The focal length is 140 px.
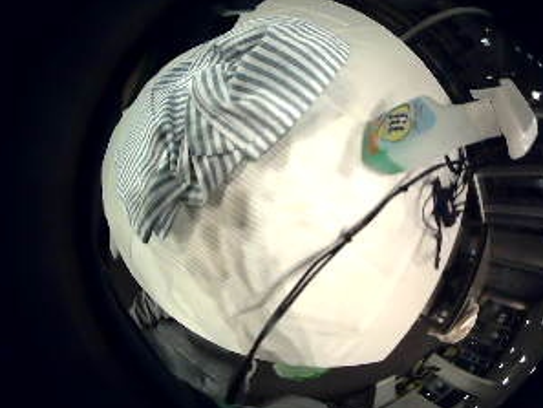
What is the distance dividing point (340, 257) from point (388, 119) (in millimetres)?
184

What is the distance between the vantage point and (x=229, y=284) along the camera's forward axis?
15.8cm

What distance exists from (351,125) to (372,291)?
10.29 inches

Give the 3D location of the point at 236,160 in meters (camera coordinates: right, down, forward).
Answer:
(-0.036, -0.044, 0.139)

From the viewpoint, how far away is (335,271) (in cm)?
15.8

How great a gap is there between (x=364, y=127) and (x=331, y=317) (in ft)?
0.959

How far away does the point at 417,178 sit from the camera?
0.130 m

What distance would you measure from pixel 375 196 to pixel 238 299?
229 mm

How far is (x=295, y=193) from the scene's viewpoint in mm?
153

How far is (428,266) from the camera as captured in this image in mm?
153

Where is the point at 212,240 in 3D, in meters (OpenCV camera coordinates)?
(-0.069, 0.041, 0.156)

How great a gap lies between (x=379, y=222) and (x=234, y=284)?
0.695 feet

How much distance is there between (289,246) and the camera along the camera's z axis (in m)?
0.155

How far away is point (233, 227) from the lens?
154 mm

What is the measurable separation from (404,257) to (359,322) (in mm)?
147

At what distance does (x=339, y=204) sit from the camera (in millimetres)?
153

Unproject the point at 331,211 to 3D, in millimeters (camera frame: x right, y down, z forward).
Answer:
(71, 9, 153)

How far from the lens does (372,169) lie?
5.85 inches
